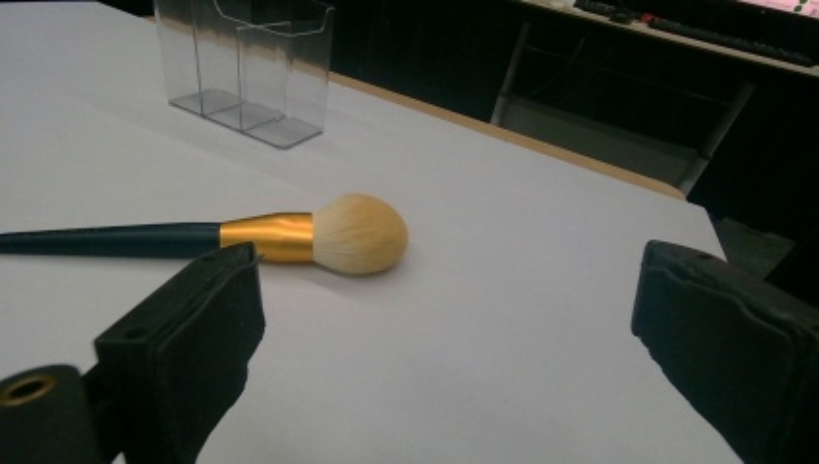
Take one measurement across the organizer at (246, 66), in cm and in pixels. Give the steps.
Physical span ≈ 13.7 cm
Edges: (165, 74), (327, 74)
Apparent span = 327 - 165 = 162 px
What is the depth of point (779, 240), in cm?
192.2
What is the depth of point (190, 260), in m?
0.213
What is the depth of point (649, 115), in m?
1.656
